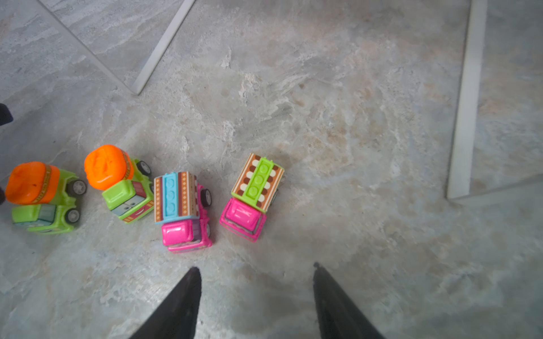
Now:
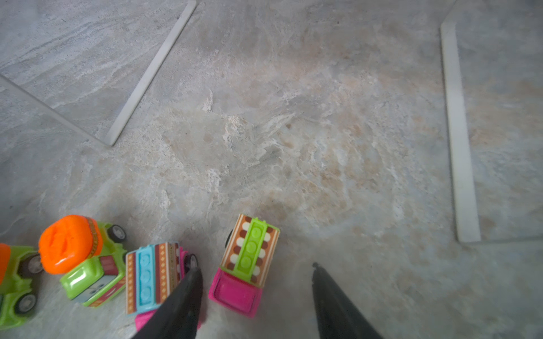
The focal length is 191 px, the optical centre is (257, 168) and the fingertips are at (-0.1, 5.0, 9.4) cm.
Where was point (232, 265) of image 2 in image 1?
[241, 192]
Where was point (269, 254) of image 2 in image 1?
[274, 187]
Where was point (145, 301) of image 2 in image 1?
[170, 213]
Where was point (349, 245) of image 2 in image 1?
[345, 194]
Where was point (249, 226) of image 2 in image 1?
[258, 163]
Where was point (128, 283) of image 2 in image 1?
[156, 199]
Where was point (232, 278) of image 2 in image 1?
[240, 203]
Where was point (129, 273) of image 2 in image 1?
[157, 192]
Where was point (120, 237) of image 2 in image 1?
[146, 171]
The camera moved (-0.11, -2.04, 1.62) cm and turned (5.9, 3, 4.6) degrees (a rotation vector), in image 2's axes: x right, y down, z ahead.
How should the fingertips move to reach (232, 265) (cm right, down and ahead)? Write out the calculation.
Same point in image 1: (241, 192)
Lens distortion: small, but non-square pixels can throw off triangulation
Depth by eye: about 9.8 cm
Right of the camera: about -1.3 cm
Down from the camera: about 4.7 cm
Offset = (right, down, depth) - fingertips = (-1.3, 4.7, 9.8) - (-0.1, 5.0, 9.4) = (-1.2, -0.3, 0.4) cm
Would the fingertips close on that exact spot? maybe
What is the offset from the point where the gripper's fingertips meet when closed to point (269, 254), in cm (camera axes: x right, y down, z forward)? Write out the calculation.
Same point in image 1: (274, 187)
Lens distortion: small
With the camera's turn undone = (274, 187) rotated by (-5.9, -3, -4.6) degrees = (266, 206)
Parallax in y = 206 - 254 = -48 px
Pixels from centre = 206 - 168 = 38 px
Depth = (focal length * move down - pixels from centre * move ahead) / parallax = (191 * (-2.04) - 38 * 1.62) / (-48) = (-389.64 - 61.56) / (-48) = -451.2 / (-48) = 9.4 cm
Right of the camera: about 0.6 cm
Down from the camera: about 4.0 cm
Offset = (right, down, depth) - fingertips = (0.6, 4.0, 9.4) - (-0.1, 5.0, 9.4) = (0.7, -1.0, 0.0) cm
Would the fingertips close on that exact spot? yes
